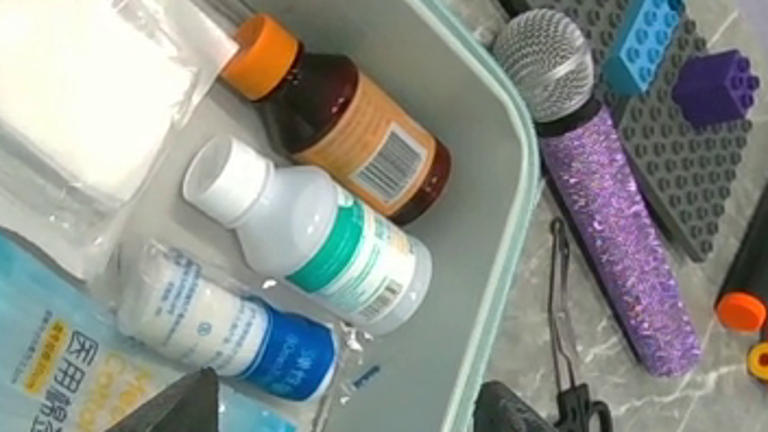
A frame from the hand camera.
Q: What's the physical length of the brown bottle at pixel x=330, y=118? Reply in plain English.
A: The longest side of the brown bottle at pixel x=330, y=118 is approximately 10.3 centimetres.
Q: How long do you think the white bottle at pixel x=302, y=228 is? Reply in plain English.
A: Physically, the white bottle at pixel x=302, y=228 is about 10.5 centimetres in length.
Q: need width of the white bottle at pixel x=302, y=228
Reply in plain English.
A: The real-world width of the white bottle at pixel x=302, y=228 is close to 3.9 centimetres.
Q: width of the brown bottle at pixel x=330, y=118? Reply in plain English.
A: The physical width of the brown bottle at pixel x=330, y=118 comes out to 4.3 centimetres.
